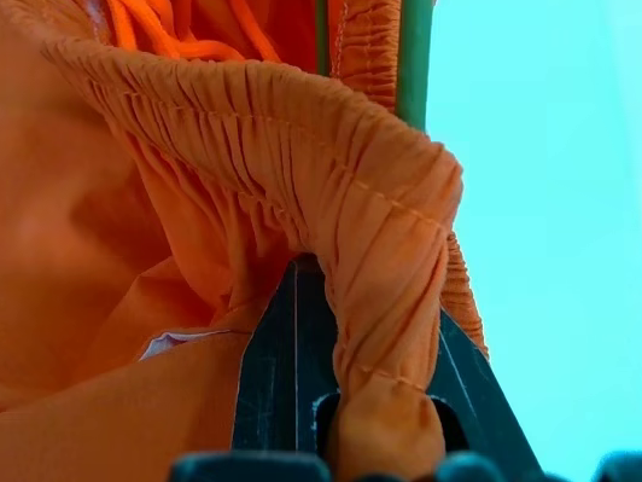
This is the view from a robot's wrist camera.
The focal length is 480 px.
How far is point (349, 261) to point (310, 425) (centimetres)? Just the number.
2.2
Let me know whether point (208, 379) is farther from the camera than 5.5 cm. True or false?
true
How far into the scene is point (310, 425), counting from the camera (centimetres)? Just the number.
6.1
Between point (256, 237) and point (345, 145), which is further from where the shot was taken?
point (256, 237)
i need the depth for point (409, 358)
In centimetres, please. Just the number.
6.2
